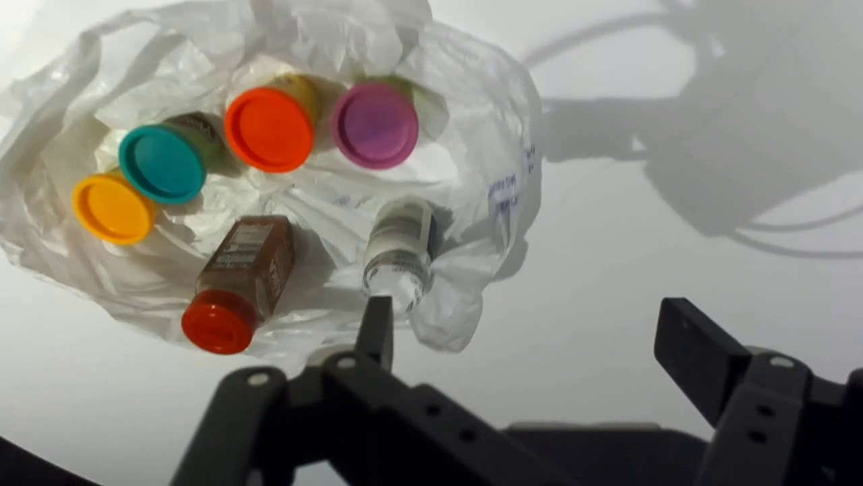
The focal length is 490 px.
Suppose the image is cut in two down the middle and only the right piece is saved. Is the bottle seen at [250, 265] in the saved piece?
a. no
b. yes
a.
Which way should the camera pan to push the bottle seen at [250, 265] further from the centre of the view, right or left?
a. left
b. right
b.
